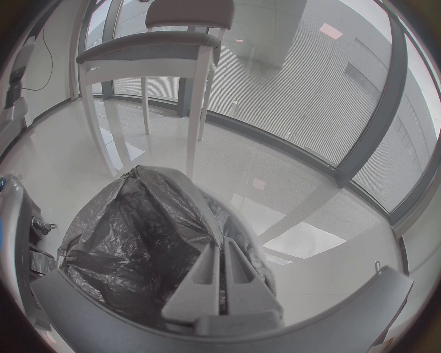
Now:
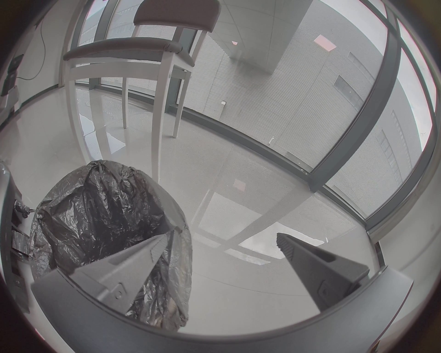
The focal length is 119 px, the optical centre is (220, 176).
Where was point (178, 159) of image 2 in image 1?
[208, 163]
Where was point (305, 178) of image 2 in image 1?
[331, 173]
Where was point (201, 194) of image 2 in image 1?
[237, 198]
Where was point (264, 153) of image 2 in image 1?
[290, 151]
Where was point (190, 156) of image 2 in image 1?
[219, 158]
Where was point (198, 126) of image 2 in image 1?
[221, 127]
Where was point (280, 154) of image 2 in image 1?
[305, 150]
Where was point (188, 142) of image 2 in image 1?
[214, 145]
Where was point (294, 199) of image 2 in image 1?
[325, 196]
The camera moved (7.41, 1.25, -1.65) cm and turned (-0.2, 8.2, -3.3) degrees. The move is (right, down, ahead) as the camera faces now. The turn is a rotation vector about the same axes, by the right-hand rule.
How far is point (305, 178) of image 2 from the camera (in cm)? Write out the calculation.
In image 1: (331, 173)
Lens distortion: too large to triangulate
Depth: about 92.3 cm
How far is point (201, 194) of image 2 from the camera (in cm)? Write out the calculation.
In image 1: (237, 198)
Lens distortion: small
Corrected for the turn = (237, 198) rotated by (0.2, -8.2, 3.3) degrees = (219, 198)
Parallax in x = 219 - 201 = 18 px
Pixels from centre = 219 - 220 = -1 px
Depth = (focal length * move right - pixels from centre * move ahead) / parallax = (119 * 7.41 - (-1) * (-1.65)) / 18 = (881.79 - 1.65) / 18 = 880.14 / 18 = 48.9 cm
